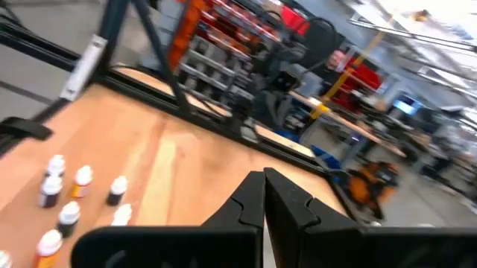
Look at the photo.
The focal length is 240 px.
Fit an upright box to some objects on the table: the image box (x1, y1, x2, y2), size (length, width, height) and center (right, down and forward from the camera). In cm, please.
small dropper bottle: [39, 175, 63, 208], [1.8, 1.5, 4.3], [-22.5, 7.2, 28.6] cm
small dropper bottle: [45, 155, 66, 179], [1.9, 1.8, 4.6], [-23.4, 5.2, 30.7] cm
small dropper bottle: [72, 165, 92, 198], [1.9, 1.5, 4.5], [-20.6, 6.6, 31.6] cm

